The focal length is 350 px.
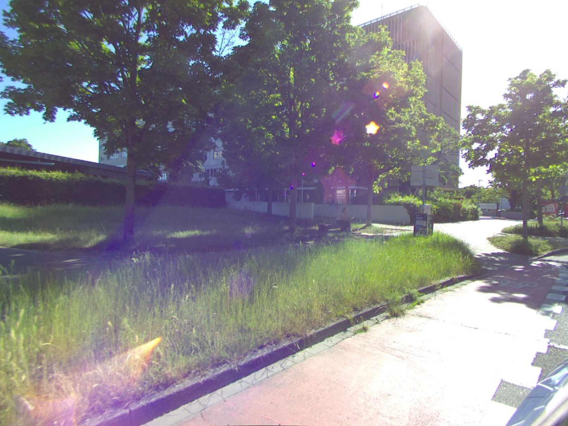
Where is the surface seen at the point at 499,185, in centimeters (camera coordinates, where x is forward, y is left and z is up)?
(6258, -3692, 462)

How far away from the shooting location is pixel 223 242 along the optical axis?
1054 centimetres

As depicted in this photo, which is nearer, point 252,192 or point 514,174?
point 514,174

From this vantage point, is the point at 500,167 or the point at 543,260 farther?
the point at 500,167

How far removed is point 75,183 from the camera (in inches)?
858

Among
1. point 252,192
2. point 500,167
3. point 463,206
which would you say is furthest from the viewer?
point 252,192

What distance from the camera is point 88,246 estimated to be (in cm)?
886

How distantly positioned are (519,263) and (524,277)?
105 inches

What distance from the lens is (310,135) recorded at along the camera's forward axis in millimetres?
13391

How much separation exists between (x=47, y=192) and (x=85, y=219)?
7237 millimetres

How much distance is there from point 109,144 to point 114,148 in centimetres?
124

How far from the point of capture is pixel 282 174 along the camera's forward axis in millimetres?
15364

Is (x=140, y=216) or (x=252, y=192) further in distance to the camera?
(x=252, y=192)

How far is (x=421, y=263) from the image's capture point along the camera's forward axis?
7532 millimetres

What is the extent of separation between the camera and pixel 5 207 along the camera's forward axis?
17.1 m

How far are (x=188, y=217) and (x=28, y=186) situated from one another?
986 centimetres

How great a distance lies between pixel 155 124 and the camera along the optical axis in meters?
7.85

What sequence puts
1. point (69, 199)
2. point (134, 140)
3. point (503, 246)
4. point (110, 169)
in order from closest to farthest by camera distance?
1. point (134, 140)
2. point (503, 246)
3. point (69, 199)
4. point (110, 169)

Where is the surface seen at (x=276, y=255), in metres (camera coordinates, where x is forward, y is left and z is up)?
(6.11, 0.14, -0.70)

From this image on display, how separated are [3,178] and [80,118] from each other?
47.8 feet

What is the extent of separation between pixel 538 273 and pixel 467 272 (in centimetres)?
197

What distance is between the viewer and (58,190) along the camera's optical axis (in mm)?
21079

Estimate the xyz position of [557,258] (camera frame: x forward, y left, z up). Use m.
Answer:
(11.56, -8.58, -1.38)
